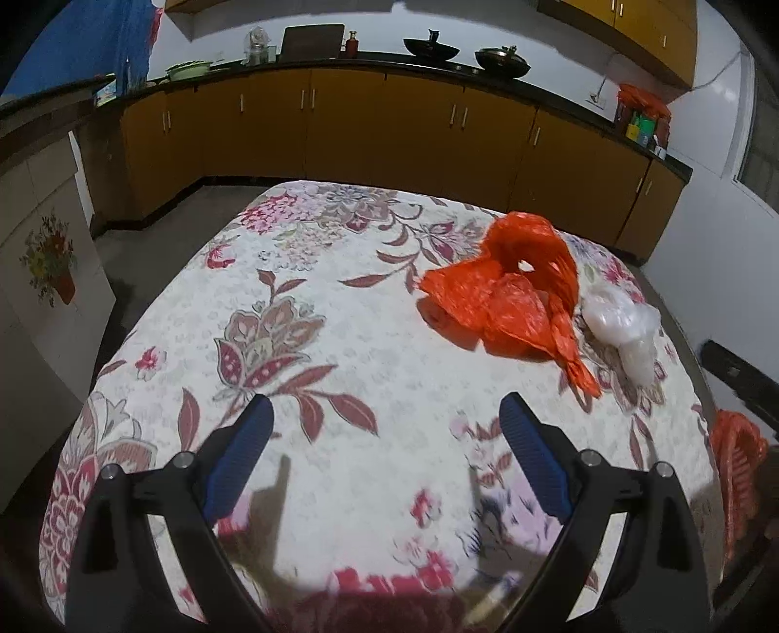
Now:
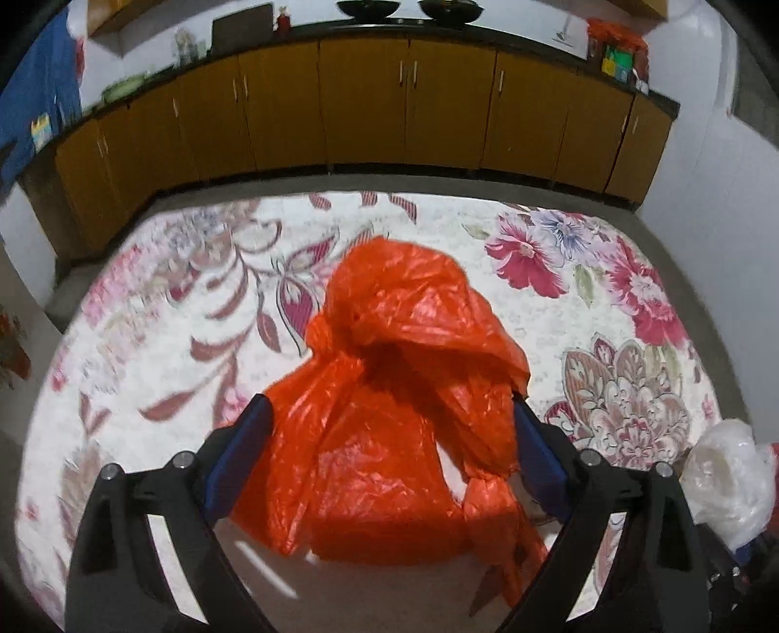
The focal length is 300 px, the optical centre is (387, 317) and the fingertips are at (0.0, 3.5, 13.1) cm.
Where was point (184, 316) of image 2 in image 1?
[365, 239]
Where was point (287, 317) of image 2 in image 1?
[440, 253]
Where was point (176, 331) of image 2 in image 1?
[361, 245]
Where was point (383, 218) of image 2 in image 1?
[481, 218]
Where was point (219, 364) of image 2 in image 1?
[403, 265]
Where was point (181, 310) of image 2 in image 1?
[361, 236]
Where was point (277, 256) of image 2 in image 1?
[423, 223]
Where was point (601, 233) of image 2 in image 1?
[601, 252]
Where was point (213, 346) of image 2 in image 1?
[395, 257]
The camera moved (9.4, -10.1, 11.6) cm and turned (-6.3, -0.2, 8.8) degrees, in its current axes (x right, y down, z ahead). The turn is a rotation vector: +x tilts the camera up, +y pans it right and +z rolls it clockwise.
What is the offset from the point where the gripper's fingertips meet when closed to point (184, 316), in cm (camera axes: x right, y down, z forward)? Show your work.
Same point in image 1: (365, 239)
Lens distortion: too large to triangulate
Estimated depth ≈ 15.8 cm
Right of the camera ≈ -12.9 cm
Down from the camera ≈ -0.1 cm
From the fingertips = (right, down, depth) - fingertips = (-12.9, -0.1, 15.8) - (0.0, 3.5, 13.1) = (-12.9, -3.6, 2.7) cm
If I closed now, would that point be between the fingertips? no
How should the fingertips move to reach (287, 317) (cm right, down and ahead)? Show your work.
Same point in image 1: (440, 253)
Lens distortion: small
Without the rotation = (440, 253) rotated by (6.3, 0.2, -8.8) degrees = (429, 210)
Parallax in x = 429 - 287 = 142 px
Pixels from centre = 429 - 387 = 42 px
Depth = (focal length × move right - pixels from centre × move ahead) / parallax = (300 × 9.4 - 42 × 11.6) / 142 = (2820 - 487.2) / 142 = 2332.8 / 142 = 16.4 cm
Right of the camera ≈ -5.7 cm
Down from the camera ≈ 0.0 cm
From the fingertips = (right, down, depth) - fingertips = (-5.7, 0.0, 16.4) - (0.0, 3.5, 13.1) = (-5.7, -3.5, 3.3) cm
If I closed now, would that point be between the fingertips? no
